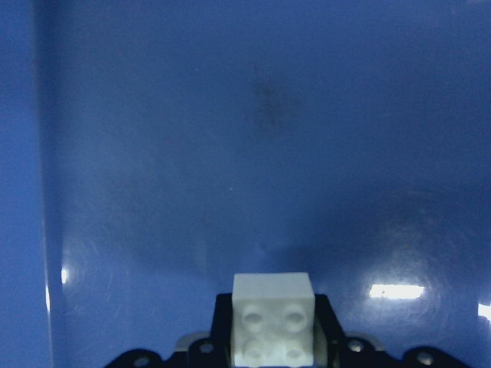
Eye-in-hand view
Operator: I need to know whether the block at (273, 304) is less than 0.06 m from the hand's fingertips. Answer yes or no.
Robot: yes
